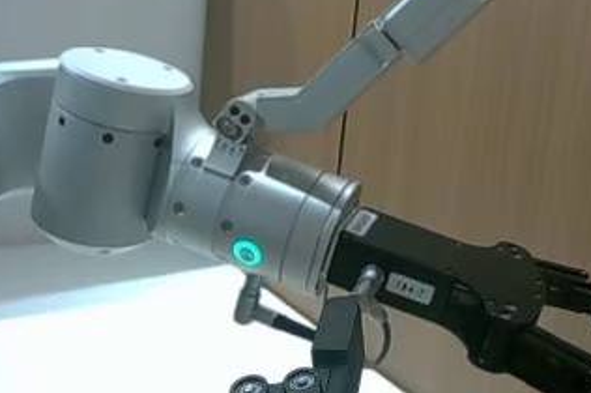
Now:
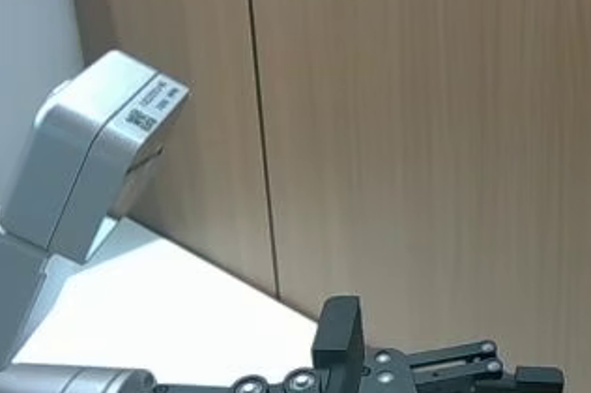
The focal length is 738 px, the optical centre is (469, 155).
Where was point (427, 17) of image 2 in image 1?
[495, 77]
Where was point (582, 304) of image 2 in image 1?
out of view
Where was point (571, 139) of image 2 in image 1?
out of view
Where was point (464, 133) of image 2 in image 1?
[511, 181]
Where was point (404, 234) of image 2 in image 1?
hidden
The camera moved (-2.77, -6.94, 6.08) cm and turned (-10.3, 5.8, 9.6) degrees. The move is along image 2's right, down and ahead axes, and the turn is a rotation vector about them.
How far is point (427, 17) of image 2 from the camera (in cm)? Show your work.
Same point in image 1: (495, 77)
Lens distortion: small
With the camera's turn undone = (495, 77) rotated by (10.3, -5.8, -9.6) degrees = (395, -58)
Shift in y = -58 - 17 = -75 px
Pixels from centre = -58 - 155 = -213 px
Depth = (focal length × move down - pixels from centre × move ahead) / shift = (738 × (-6.94) - (-213) × 6.08) / (-75) = (-5121.72 - (-1295.04)) / (-75) = -3826.68 / (-75) = 51.0 cm
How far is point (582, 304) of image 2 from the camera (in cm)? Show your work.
Same point in image 1: out of view, so can't triangulate
Depth by eye ≈ 49.3 cm
